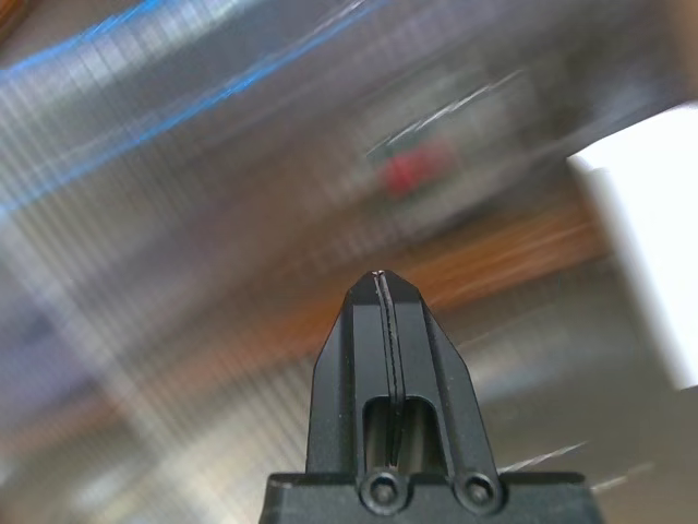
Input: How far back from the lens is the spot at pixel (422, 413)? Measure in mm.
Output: 71 millimetres
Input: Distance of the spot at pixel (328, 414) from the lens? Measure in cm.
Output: 7 centimetres
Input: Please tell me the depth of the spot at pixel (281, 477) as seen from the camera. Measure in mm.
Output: 62 millimetres
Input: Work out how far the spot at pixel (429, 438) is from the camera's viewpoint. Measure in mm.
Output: 71 millimetres
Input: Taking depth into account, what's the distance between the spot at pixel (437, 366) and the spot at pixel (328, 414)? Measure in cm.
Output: 2 centimetres
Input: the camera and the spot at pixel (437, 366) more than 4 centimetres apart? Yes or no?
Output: yes
